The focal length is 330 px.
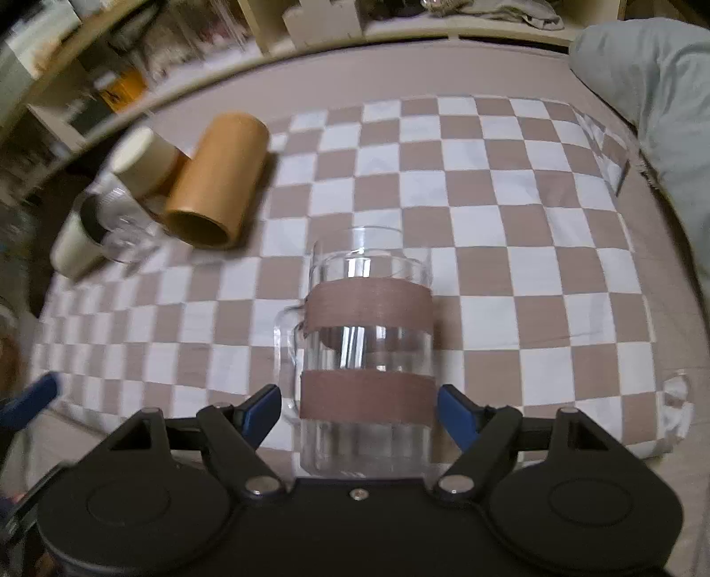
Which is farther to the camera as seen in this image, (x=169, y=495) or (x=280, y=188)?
(x=280, y=188)

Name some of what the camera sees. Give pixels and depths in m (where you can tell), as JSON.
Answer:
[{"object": "checkered cloth", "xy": [510, 231], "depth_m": 0.232}, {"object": "clear glass mug", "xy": [368, 341]}]

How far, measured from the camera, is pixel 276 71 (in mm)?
465

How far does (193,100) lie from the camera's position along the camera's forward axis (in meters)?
0.499

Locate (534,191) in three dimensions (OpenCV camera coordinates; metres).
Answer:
(0.143, -0.098, 0.238)

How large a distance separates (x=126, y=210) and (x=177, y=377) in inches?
7.84

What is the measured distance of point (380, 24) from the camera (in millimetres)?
446

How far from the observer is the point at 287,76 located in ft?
1.472

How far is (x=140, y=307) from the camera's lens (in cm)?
28.8

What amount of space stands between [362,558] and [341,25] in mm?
655

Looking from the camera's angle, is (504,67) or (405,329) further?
(504,67)

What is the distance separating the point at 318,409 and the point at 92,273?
403 millimetres

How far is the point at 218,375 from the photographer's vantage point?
24.6cm

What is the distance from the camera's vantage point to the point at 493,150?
257mm

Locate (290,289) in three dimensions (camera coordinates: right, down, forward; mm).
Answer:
(-57, -16, 257)

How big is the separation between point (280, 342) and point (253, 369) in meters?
0.030

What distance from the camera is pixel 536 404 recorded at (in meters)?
0.193

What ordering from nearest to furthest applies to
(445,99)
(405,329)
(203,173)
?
1. (405,329)
2. (203,173)
3. (445,99)
